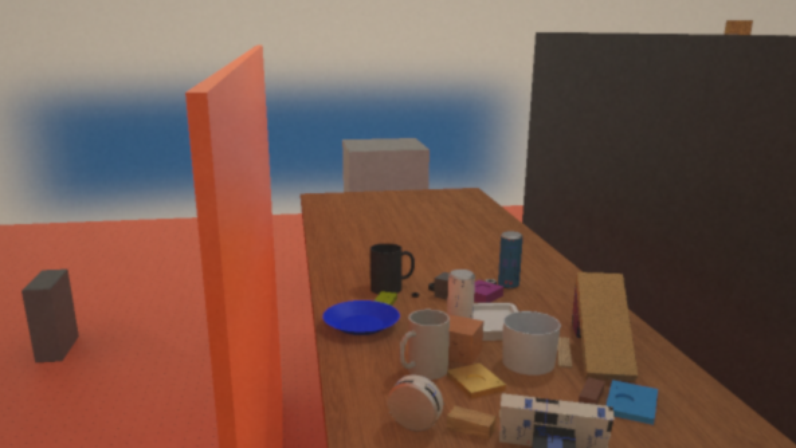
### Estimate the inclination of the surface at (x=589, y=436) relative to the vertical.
21°

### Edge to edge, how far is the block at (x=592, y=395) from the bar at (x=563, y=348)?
6.3 cm

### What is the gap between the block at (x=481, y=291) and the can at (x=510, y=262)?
4.1 cm

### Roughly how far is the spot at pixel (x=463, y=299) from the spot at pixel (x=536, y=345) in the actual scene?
19.5 cm

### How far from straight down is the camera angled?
74°

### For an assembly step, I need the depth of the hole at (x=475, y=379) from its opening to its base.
0.4 cm

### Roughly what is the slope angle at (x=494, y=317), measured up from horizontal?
0°

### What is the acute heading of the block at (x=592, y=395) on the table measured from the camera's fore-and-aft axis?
27°

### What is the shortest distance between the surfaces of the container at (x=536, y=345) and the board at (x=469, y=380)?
4.9 cm

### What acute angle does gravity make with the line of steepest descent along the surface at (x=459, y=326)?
88°

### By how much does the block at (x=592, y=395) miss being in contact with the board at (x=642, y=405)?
1.1 cm

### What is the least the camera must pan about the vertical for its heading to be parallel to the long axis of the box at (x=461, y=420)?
65°

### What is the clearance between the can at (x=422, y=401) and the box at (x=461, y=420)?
1.0 cm

